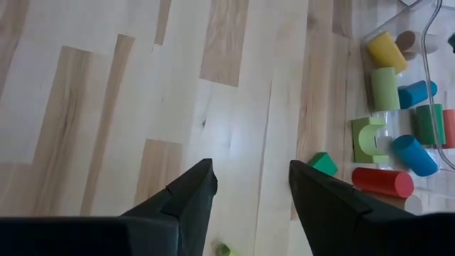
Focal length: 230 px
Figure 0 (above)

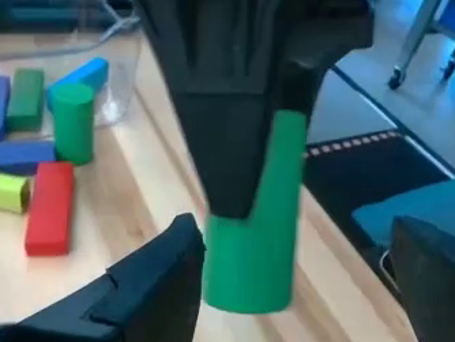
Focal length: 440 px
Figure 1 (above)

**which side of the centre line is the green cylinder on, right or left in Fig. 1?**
left

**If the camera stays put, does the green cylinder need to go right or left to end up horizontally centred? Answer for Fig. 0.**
left

